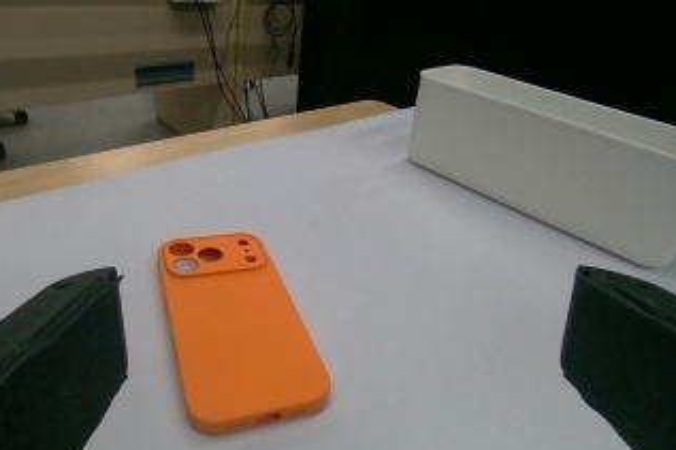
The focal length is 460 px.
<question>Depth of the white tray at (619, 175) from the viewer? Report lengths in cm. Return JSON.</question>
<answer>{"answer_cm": 37.3}</answer>
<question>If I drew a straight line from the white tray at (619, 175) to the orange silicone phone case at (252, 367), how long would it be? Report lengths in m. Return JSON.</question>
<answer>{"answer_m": 0.337}</answer>
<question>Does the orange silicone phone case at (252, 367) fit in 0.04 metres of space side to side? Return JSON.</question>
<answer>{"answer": false}</answer>
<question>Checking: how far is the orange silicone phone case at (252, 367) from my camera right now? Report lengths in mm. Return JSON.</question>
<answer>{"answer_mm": 244}</answer>
